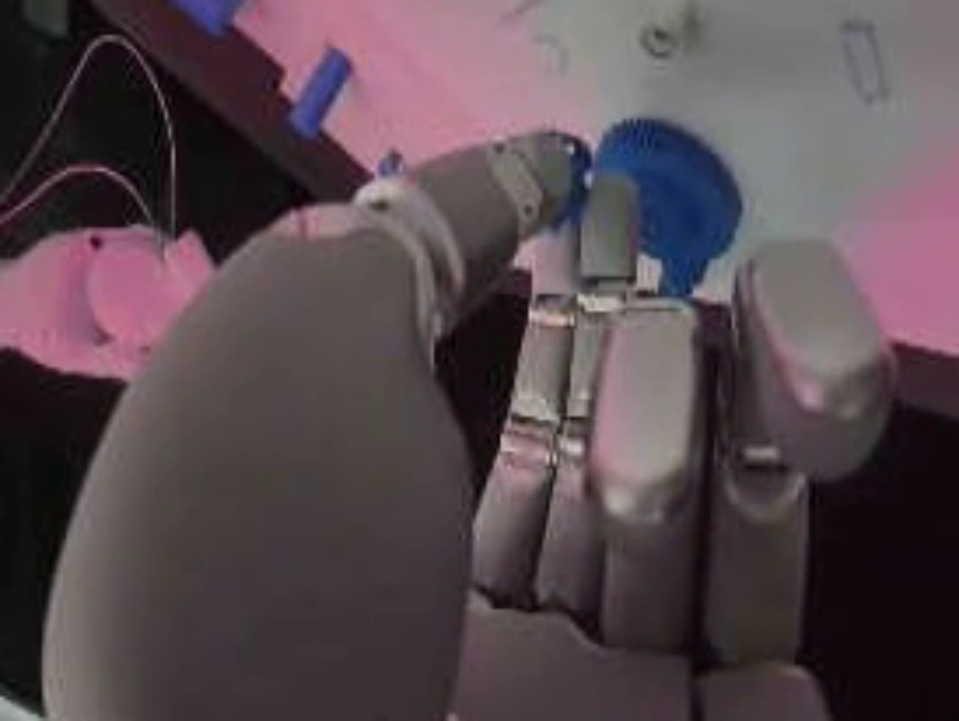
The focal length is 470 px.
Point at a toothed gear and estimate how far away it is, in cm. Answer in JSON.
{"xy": [677, 190], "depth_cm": 15.0}
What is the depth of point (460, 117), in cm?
22.8
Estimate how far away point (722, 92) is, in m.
0.119
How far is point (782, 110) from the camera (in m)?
0.109
